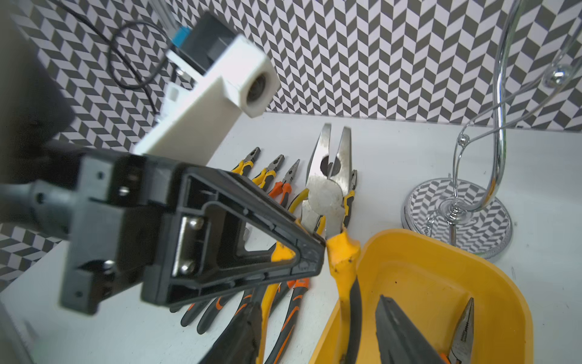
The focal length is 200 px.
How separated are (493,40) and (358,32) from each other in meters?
0.243

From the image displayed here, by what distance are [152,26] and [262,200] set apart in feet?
2.755

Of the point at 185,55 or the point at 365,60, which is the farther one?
the point at 365,60

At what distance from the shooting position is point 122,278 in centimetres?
8.5

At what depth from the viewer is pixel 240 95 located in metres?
0.115

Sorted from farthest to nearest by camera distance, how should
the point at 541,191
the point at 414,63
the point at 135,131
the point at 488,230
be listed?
1. the point at 135,131
2. the point at 414,63
3. the point at 541,191
4. the point at 488,230

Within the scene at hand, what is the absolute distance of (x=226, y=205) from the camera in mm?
101

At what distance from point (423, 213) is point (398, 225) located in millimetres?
41

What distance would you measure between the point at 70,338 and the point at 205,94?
48.4cm

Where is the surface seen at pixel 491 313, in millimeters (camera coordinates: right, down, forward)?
(197, 122, 214)

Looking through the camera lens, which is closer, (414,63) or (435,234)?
(435,234)

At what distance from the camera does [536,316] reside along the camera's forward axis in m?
0.229

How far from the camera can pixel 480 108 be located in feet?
1.405

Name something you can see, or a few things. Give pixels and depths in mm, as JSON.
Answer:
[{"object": "box", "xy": [441, 277], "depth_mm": 261}]

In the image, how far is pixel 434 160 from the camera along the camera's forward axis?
1.346 ft

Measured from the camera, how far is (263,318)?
0.128 meters

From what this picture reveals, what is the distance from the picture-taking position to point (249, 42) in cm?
11.3

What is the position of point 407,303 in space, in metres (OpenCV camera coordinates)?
(0.132, 0.137, 0.262)
